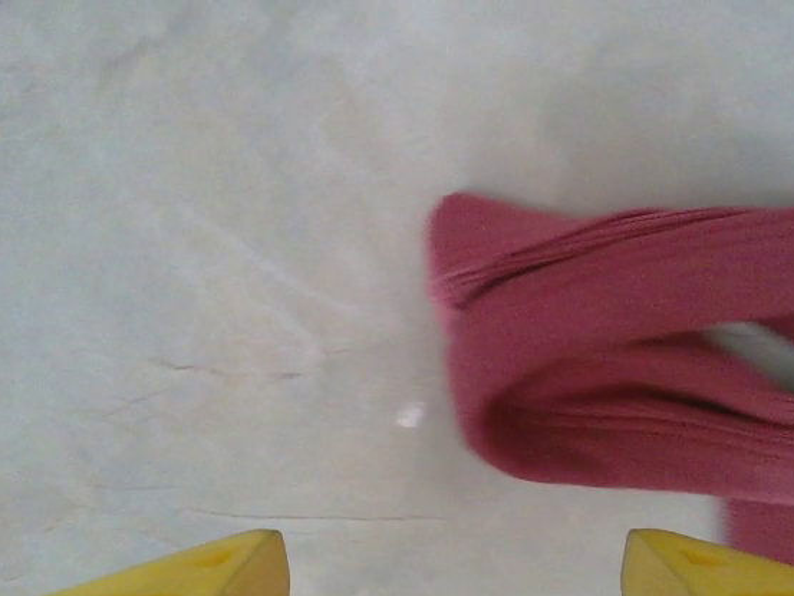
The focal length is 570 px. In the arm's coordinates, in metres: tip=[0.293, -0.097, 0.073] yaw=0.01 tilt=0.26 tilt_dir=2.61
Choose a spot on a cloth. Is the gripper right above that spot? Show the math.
Cloth: at (587, 381)
Spot straight below the gripper: (495, 431)
Gap right in the picture: about 0.021 m
Gap up in the picture: about 0.014 m
Picture right, in the arm's axes = (cos(yaw), sin(yaw)) = (cos(0.01), sin(0.01)) = (1.000, 0.010)
Picture up, in the arm's axes = (-sin(yaw), cos(yaw)) = (-0.010, 1.000)
Move = gap right * picture right + gap up * picture up = 0.021 * (1.000, 0.010) + 0.014 * (-0.010, 1.000) = (0.021, 0.014) m
Goal = tip + move = (0.293, -0.097) + (0.021, 0.014) = (0.314, -0.083) m
Length of the move = sqrt(0.021^2 + 0.014^2) = 0.025 m
Lined up (within 0.02 m)? 0.025 >= 0.02, so no
